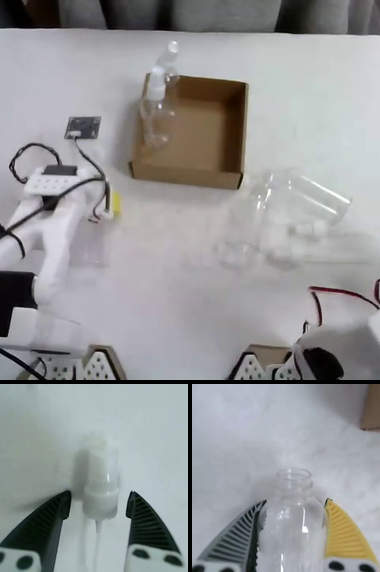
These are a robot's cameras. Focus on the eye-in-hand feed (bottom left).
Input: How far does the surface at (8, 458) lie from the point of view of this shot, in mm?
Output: 107 millimeters.
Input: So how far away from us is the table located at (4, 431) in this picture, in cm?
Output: 10.0 centimeters.
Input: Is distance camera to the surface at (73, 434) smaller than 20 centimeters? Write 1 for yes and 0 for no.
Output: 1
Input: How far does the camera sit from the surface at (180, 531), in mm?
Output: 209 millimeters.
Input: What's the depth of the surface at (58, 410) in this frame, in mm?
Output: 105 millimeters.
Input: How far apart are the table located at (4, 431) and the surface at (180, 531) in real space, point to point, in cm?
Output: 20.7 centimeters.
